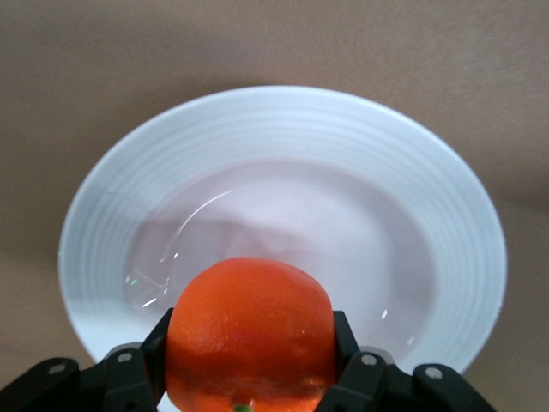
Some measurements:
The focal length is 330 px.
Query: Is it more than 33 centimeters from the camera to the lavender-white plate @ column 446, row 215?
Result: nope
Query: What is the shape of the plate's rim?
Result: Round.
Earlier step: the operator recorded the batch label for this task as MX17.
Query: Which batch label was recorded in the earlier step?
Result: MX17.
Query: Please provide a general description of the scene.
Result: A black gripper holds an orange fruit at the bottom of the view, with a small green spot visible near its lower edge. Behind it is a white plate with concentric ridges around its rim. The plate rests on a plain brown surface.
